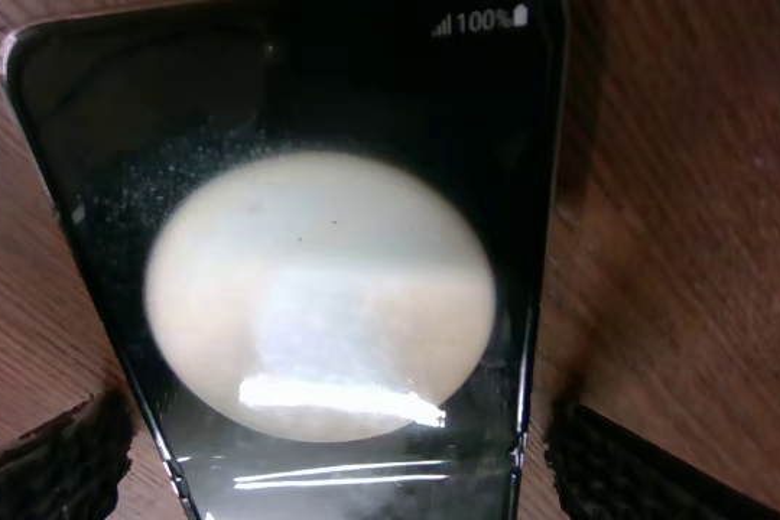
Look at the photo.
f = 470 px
Question: The phone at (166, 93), left of the hand or right of it?
Answer: left

Question: For the hand to aim right at the phone, up or down according to its camera?
Answer: up

